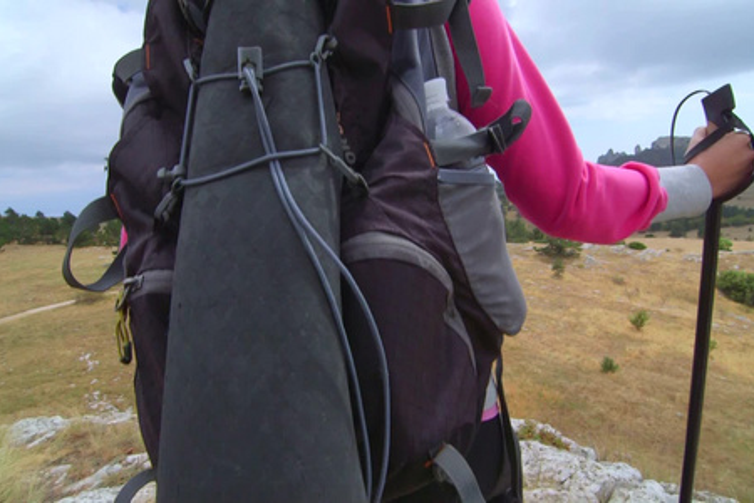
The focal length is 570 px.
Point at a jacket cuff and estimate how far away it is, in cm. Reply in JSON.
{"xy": [684, 191], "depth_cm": 74.3}
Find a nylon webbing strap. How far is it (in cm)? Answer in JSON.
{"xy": [77, 230], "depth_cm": 74.5}
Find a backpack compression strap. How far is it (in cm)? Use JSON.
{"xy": [485, 138], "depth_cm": 62.1}
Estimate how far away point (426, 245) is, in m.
0.602
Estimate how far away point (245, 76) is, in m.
0.554
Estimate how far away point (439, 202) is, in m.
0.608
